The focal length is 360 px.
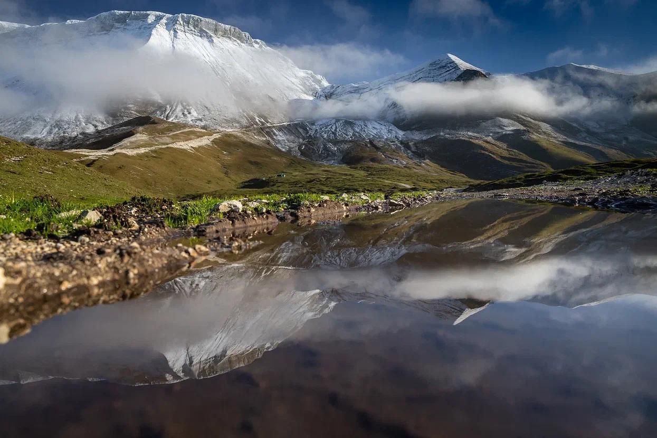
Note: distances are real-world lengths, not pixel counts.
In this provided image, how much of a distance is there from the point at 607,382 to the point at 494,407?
6.12ft

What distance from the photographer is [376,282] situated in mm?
10305

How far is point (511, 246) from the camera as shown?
1611 centimetres

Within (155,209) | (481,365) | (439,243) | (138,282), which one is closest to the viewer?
(481,365)

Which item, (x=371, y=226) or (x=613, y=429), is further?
(x=371, y=226)

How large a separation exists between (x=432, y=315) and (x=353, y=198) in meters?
32.2

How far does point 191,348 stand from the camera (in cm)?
600

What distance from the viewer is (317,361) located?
5.39m

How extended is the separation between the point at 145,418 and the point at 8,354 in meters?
3.16

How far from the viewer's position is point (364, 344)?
19.6 feet

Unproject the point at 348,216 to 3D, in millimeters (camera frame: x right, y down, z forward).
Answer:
(1688, -244, 29984)

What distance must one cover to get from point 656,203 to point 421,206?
21.1m

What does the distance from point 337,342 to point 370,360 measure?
791mm

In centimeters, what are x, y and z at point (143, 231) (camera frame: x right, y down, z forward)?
(-791, 55, 1526)

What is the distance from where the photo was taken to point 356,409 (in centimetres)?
431

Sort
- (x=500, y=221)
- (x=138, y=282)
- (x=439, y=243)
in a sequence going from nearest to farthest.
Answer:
(x=138, y=282), (x=439, y=243), (x=500, y=221)

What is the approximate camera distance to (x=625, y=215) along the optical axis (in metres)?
27.8

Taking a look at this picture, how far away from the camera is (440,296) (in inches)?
349

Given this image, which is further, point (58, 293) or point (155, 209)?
point (155, 209)

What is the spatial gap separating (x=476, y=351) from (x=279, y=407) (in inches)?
130

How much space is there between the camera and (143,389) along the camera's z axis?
15.4 ft

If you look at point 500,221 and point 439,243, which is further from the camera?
point 500,221

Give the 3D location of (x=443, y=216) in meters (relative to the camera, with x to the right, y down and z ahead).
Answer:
(9.51, -0.20, 29.44)
